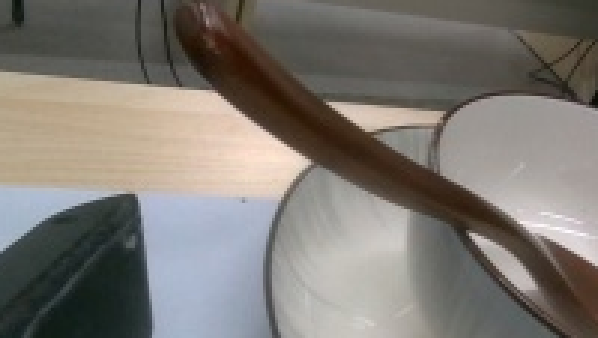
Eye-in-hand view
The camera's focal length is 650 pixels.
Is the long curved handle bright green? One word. No
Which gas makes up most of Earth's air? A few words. Nitrogen gas
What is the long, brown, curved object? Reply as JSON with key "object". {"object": "spoon"}
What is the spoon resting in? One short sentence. The spoon is resting in a bowl.
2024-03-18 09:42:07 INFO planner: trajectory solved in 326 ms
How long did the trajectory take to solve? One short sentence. The trajectory was solved in 326 ms.
Quick one: depth of the point at 4,210? No need to be exact. 21 centimeters
Where along the depth axis is the point at 291,154, counting from the camera? No need to be exact. 30 centimeters
what depth is the bowl near 578,192 at
No need to be exact. 21 centimeters
